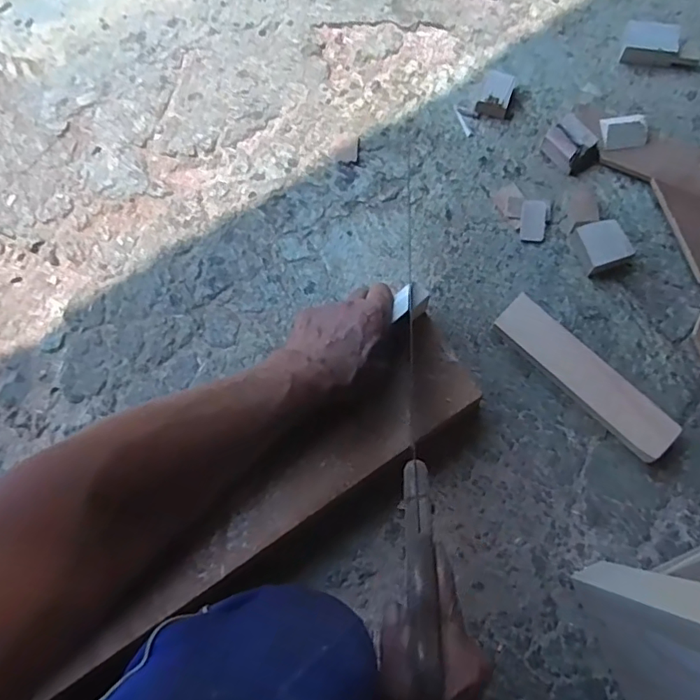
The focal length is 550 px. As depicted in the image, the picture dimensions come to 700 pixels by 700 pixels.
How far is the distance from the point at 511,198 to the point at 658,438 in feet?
1.06

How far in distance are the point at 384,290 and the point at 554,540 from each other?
0.32 meters

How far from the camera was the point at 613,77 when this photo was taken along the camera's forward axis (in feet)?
2.26

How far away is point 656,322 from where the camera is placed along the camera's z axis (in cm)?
60.4

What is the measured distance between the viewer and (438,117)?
70.5 centimetres

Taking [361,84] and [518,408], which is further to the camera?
[361,84]

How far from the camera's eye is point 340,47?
0.75 meters

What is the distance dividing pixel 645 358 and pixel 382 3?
575 millimetres

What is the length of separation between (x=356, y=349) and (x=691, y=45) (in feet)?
2.02

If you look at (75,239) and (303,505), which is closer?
(303,505)

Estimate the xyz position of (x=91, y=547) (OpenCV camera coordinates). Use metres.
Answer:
(-0.116, 0.090, 0.262)

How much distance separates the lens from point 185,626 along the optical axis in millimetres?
354

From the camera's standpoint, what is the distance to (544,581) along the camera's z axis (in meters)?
0.56

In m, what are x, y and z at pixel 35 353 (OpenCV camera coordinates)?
(-0.370, 0.006, 0.701)

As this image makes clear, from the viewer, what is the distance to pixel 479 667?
1.215 feet

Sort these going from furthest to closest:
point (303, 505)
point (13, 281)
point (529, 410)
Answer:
point (13, 281) > point (529, 410) > point (303, 505)

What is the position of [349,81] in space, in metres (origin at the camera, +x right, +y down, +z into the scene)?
(0.003, -0.348, 0.732)

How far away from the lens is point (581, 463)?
57.8cm

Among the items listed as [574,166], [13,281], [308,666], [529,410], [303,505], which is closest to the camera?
[308,666]

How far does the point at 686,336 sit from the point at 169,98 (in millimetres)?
703

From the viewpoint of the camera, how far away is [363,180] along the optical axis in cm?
69.4

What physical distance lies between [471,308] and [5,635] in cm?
52.0

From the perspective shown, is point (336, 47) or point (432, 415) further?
point (336, 47)
